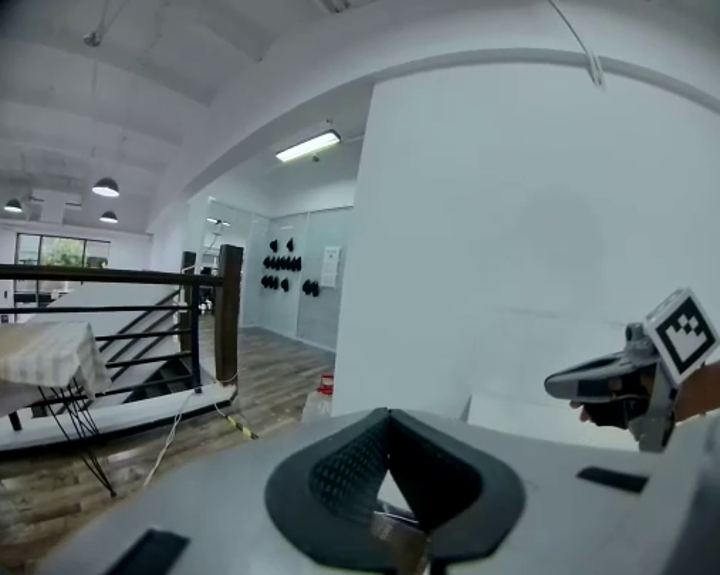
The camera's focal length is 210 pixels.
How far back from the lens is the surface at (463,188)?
26.6 inches
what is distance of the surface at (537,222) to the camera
21.3 inches
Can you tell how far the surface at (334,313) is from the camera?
142.7 inches
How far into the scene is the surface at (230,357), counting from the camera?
66.7 inches
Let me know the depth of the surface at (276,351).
125.8 inches
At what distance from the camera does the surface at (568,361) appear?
18.0 inches
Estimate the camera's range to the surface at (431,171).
29.2 inches
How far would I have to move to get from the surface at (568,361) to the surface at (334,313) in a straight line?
132.0 inches
